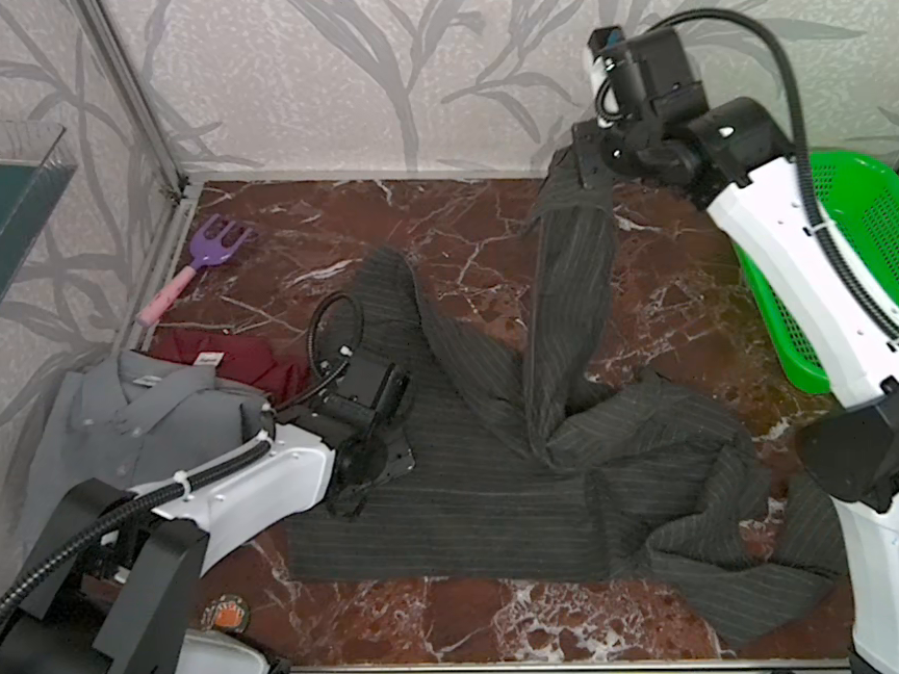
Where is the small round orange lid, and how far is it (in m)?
(224, 612), 0.824 m
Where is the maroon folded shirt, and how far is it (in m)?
(249, 360), 1.018 m
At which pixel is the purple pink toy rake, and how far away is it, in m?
(209, 245), 1.147 m
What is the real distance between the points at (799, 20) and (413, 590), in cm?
89.8
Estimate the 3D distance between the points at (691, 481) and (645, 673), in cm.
21.0
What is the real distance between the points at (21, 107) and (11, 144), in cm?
4.9
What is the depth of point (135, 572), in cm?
44.4
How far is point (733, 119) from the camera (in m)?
0.582
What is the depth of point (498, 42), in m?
1.096
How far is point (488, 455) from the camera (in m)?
0.941
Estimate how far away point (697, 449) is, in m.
0.906
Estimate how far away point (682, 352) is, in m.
1.047
